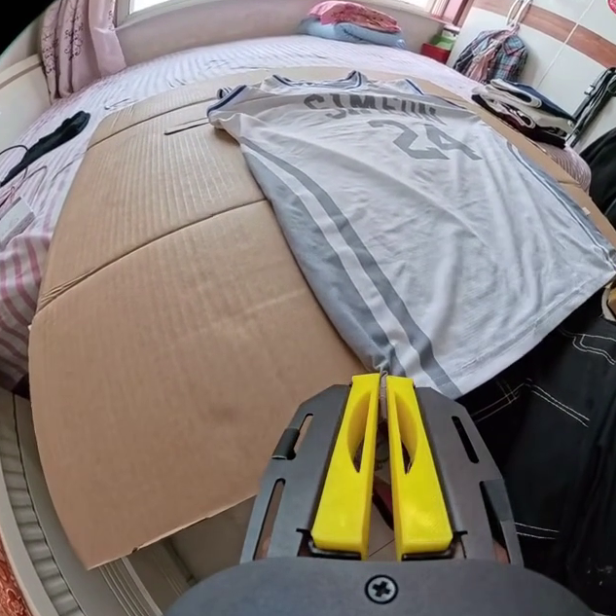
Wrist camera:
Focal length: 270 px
Q1. Which of the spot at (336, 238) and the spot at (318, 469) is at the front, depth-wise? Answer in JSON.
A1. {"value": "spot at (318, 469)"}

Q2. How far would I have to move to get from the spot at (361, 386) to the spot at (329, 146) in a straight line (inches)? Roughly is fine. Answer in JSON.
A2. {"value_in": 13}

Q3. Is the distance from the camera to the spot at (608, 431) smaller than the distance from the camera to the spot at (329, 146)? Answer in JSON.
A3. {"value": true}

